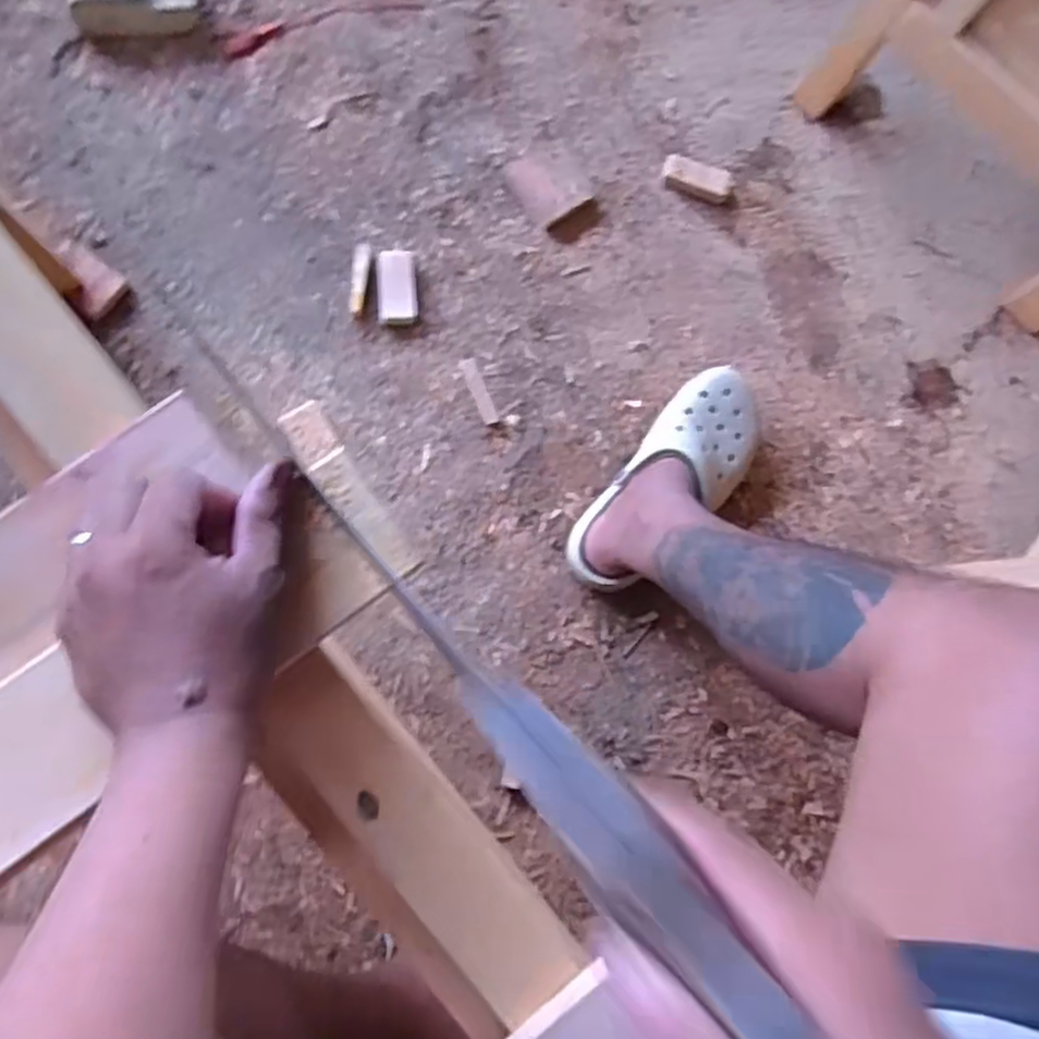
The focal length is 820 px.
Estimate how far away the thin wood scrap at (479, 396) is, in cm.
88.1
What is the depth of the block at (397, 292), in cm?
87.1
